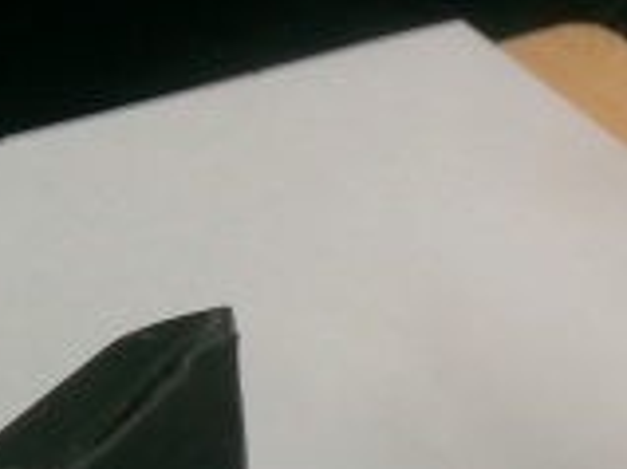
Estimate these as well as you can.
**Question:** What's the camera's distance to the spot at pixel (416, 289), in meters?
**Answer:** The camera is 0.333 m from the spot at pixel (416, 289).

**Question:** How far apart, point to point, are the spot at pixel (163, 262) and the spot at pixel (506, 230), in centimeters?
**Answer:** roughly 13.8 cm

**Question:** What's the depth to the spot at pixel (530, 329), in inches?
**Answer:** Approximately 12.2 in.

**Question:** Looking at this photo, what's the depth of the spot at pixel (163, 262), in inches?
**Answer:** Maybe 14.2 in.

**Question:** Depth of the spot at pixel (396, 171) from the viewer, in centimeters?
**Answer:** Its depth is about 39.4 cm.

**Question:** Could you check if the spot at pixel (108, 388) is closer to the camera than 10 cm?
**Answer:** yep

